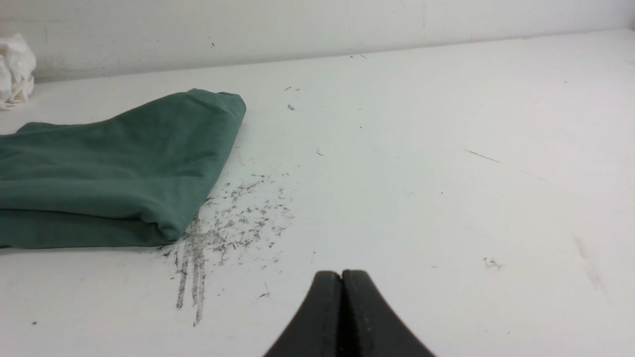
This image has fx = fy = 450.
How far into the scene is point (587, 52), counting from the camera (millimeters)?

From the lens, point (587, 52) is about 650 mm away.

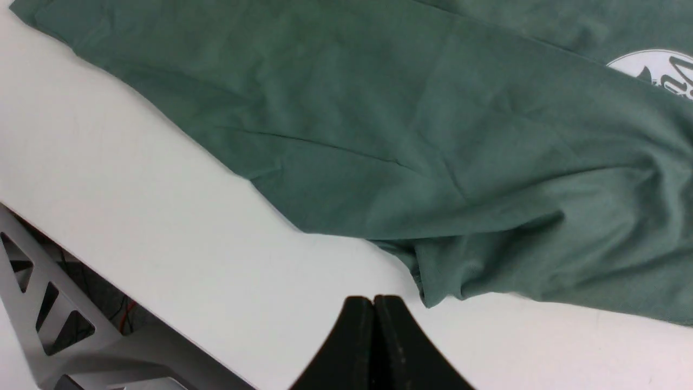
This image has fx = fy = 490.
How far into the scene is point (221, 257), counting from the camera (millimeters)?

From the lens, point (221, 257) is about 339 mm away.

